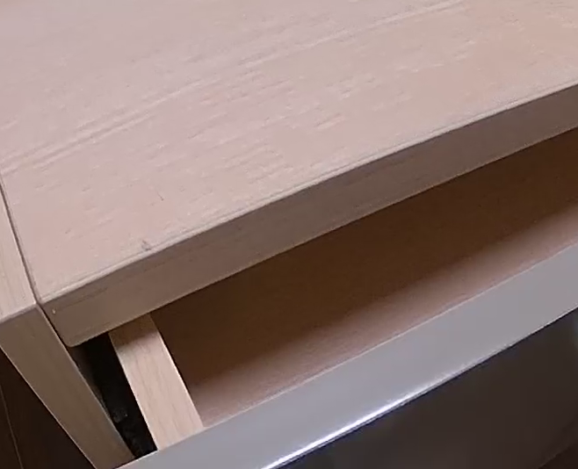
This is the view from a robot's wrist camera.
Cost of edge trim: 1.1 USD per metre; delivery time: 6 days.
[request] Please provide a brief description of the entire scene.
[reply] The photograph shows a close, angled view of a piece of furniture with a light wood-grain finish. Beneath its flat top is a partly open compartment with a brownish interior and a smooth, shiny front. Dark areas are visible along the lower edges of the image.
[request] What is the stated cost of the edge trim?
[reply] 1.1 USD per metre
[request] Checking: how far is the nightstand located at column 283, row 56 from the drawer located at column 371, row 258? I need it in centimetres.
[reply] 12.8 cm.
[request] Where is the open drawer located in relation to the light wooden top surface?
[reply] Under the wooden top
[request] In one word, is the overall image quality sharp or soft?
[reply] Soft
